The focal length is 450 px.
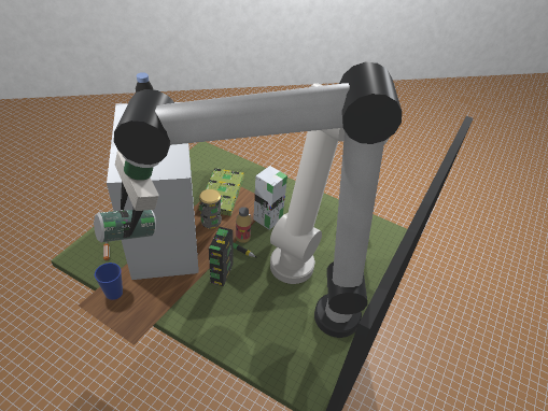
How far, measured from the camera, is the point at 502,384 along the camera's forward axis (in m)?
2.105

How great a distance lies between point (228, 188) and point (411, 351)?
129.3cm

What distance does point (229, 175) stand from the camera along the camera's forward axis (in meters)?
1.648

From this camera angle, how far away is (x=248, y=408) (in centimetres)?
195.5

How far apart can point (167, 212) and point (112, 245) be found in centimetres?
35.5

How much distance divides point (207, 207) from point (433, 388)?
4.694 feet

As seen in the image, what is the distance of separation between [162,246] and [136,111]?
1.687ft

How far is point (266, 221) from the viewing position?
148.6 cm

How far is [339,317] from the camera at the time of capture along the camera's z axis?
3.965 ft

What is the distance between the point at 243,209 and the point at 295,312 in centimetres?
34.9

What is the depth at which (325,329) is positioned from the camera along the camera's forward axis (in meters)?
1.223

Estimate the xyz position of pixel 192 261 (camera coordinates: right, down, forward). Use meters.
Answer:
(-0.237, 0.164, 1.316)

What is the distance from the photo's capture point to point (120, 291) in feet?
4.140

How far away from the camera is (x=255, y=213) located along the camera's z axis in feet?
4.935

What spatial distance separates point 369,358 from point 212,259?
4.107ft

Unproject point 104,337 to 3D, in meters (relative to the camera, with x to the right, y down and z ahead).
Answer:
(-0.802, 0.627, 2.154)

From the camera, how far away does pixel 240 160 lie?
1754 mm

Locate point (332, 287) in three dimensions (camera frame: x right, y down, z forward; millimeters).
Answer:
(147, 208, 1136)
